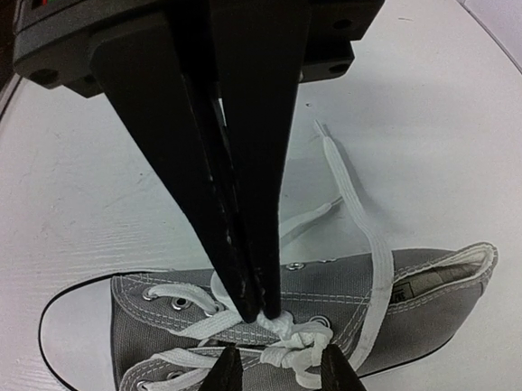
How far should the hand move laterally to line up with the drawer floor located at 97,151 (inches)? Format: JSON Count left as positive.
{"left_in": null}
Give me the fingertip distance to the knot. Give it in inches. Format: JSON
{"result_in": 1.1}
